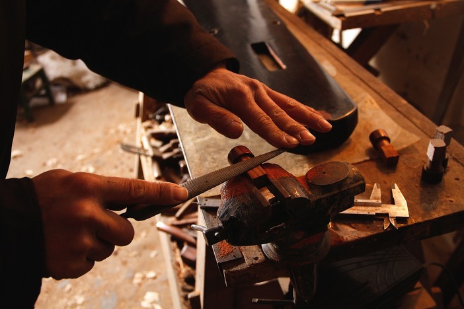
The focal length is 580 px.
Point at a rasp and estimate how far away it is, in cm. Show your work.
Pixel: (203, 185)
Endpoints: (123, 216), (283, 149)
Size in pixels = sqrt((283 - 123)**2 + (216 - 149)**2) = 173 px
Real size ~ 22.0 cm
Distance = focal length * real size / size in pixels = 580 * 22.0 / 173 = 73.8 cm
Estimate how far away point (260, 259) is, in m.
0.798
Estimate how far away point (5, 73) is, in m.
0.773
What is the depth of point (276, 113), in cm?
83.8
